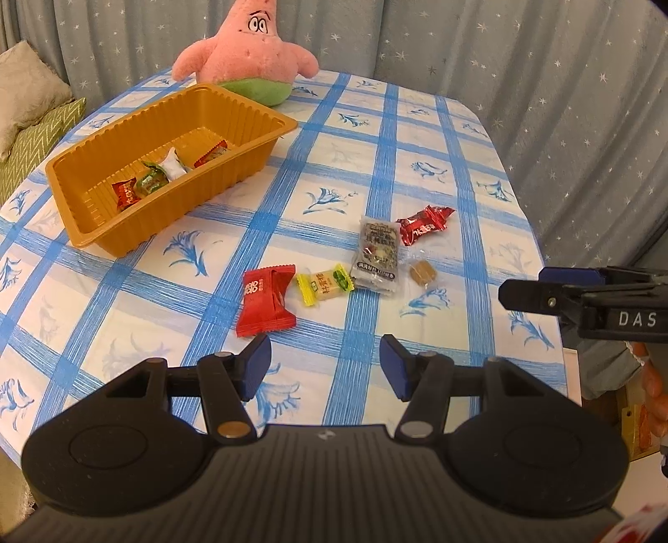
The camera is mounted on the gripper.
Measured along the camera's axes, the move that sends the yellow-green candy at (326, 286) to where the shiny red packet at (422, 226) is comes to 105 mm right, 61 mm up and 59 mm forward.
from the camera's view, the orange plastic tray at (267, 144) is, relative to the grey-black packet at (376, 255), on the left.
Horizontal move in the image needed to bring the grey-black packet at (376, 255) to the pink star plush toy: left.
Vertical direction of the orange plastic tray at (267, 144) from the pink star plush toy in the frame: down
